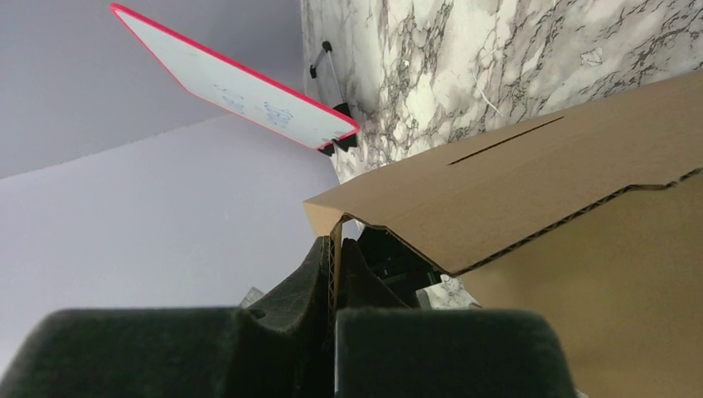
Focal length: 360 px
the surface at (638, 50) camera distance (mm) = 149
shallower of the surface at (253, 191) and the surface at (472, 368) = surface at (472, 368)
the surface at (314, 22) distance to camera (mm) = 587
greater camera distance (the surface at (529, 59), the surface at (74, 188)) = surface at (74, 188)
